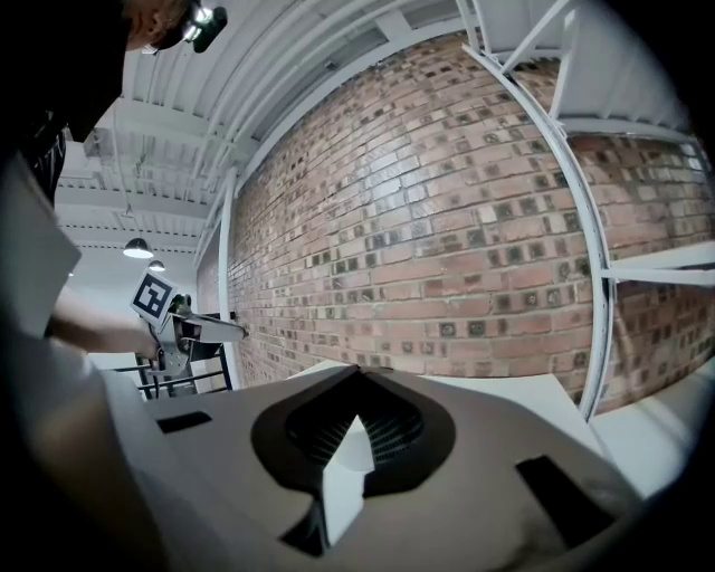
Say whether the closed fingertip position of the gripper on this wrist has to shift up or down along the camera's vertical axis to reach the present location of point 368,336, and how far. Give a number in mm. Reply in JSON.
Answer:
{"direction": "down", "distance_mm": 144}

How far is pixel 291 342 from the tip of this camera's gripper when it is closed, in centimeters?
91.1

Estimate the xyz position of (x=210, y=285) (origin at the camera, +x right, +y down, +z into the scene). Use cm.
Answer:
(-241.8, 4.2, 224.0)

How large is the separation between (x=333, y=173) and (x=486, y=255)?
71.3 cm

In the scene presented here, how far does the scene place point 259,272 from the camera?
113.9 cm

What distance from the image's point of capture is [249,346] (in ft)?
4.31

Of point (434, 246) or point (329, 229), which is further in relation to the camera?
point (329, 229)

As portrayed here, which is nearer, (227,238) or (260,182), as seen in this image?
(260,182)

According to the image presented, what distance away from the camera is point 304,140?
872mm

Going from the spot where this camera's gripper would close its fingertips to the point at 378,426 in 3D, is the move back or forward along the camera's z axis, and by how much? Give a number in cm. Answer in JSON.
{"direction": "back", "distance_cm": 2.7}

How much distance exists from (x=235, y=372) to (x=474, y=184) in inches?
87.36

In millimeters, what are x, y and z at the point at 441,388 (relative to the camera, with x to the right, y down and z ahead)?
(44, 55, 74)

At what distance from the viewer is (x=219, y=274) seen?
1412 mm

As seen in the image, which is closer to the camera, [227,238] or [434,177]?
[434,177]

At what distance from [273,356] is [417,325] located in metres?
1.01

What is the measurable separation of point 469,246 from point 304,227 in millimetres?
736

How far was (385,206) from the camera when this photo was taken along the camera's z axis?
1.827ft

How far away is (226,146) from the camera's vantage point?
1.19m

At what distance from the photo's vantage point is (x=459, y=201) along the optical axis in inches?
16.43

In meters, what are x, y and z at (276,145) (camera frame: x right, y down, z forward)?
(-0.694, -1.164, 1.112)

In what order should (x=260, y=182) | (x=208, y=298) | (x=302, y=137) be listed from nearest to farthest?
(x=302, y=137) < (x=260, y=182) < (x=208, y=298)

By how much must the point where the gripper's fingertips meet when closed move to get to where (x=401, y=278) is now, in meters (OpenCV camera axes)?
(0.145, -0.066, 0.419)

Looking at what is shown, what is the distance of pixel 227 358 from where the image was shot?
1.36m

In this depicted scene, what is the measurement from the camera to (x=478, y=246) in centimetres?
39.5

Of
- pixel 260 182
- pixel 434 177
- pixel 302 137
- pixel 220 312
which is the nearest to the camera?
pixel 434 177

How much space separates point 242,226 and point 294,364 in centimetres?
141.1

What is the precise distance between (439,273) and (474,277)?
9.7 cm
